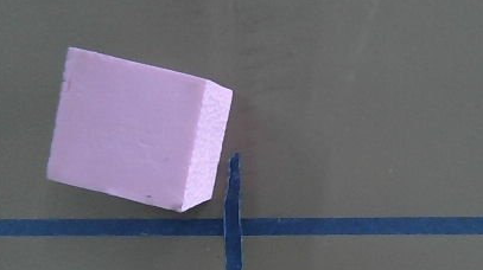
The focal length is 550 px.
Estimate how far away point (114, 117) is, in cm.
23.8
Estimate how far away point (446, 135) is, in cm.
29.3
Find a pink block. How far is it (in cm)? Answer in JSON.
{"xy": [139, 132], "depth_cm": 23.8}
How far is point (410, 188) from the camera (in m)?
0.296
